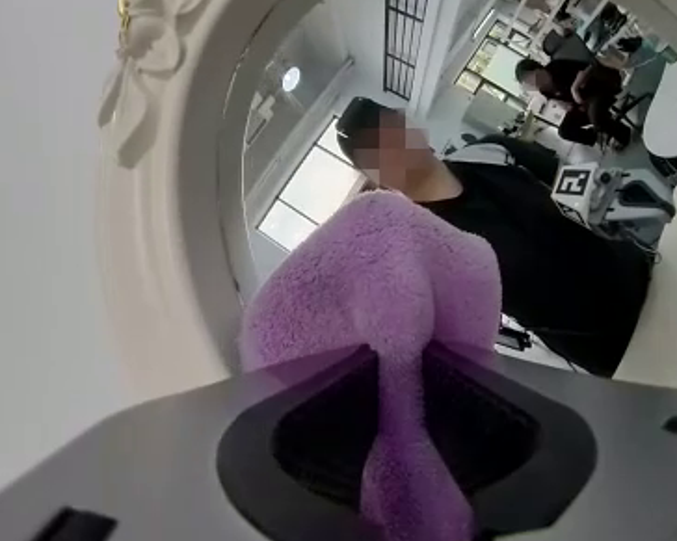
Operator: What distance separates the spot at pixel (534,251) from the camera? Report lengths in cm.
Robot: Somewhere near 52.8 centimeters.
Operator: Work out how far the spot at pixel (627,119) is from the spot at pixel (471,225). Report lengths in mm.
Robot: Roughly 3025 millimeters in a straight line.
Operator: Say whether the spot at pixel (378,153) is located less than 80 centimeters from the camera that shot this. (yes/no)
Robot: yes
